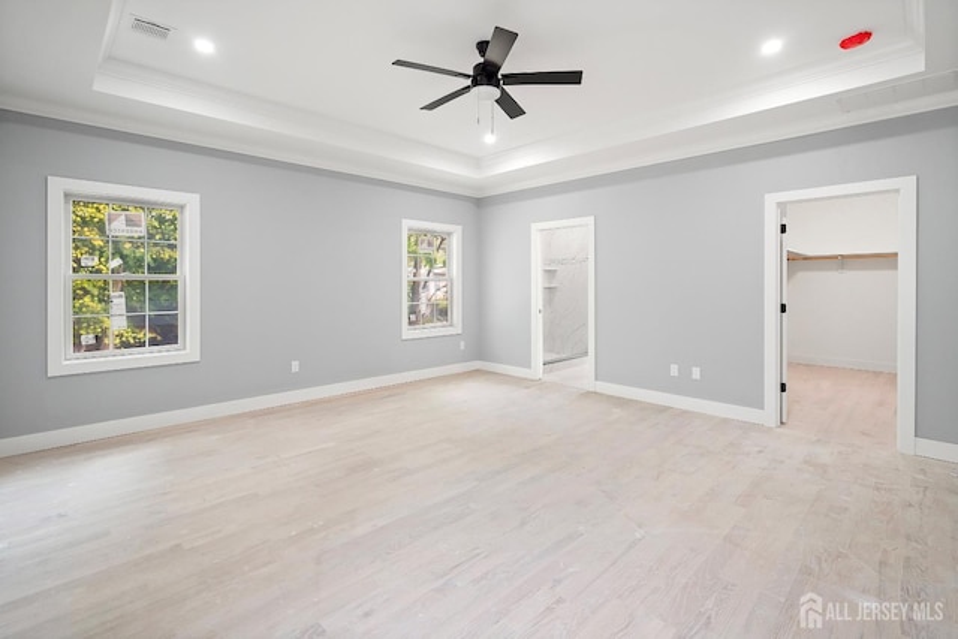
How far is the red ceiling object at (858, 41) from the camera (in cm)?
305.7
